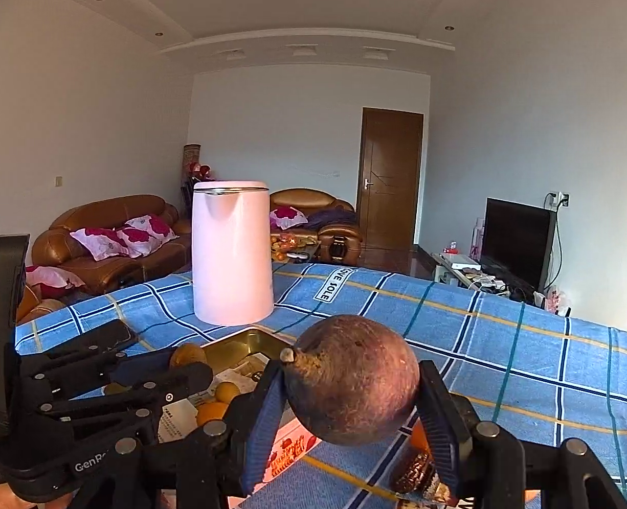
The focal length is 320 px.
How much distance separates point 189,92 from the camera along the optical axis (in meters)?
4.045

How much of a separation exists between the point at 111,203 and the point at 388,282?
9.717ft

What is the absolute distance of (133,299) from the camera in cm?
46.6

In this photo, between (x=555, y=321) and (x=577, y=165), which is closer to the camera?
(x=555, y=321)

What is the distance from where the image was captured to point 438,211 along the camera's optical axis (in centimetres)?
359.9

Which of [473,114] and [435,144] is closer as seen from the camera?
[473,114]

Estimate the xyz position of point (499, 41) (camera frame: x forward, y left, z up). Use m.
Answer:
(1.825, -1.450, 1.850)

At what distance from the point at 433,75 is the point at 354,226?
8.372 feet

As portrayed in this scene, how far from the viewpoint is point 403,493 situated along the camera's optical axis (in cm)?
17.4

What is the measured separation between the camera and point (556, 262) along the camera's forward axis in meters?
1.337

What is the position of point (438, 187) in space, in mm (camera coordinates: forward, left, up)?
(3627, -1518, 856)

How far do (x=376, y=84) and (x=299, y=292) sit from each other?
14.205ft

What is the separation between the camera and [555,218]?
121.5 cm

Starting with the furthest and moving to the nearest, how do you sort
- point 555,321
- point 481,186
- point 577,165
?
point 481,186 > point 577,165 > point 555,321

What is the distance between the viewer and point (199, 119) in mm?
4165

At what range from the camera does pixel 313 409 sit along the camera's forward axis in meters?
0.089

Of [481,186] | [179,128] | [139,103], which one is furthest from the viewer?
[179,128]

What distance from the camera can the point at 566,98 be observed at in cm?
116.5

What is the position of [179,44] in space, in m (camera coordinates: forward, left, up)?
(3.160, 1.809, 2.762)

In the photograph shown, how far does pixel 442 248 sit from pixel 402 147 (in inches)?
66.23

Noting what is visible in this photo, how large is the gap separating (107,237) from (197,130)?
2751mm

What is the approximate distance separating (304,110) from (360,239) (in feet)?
6.776
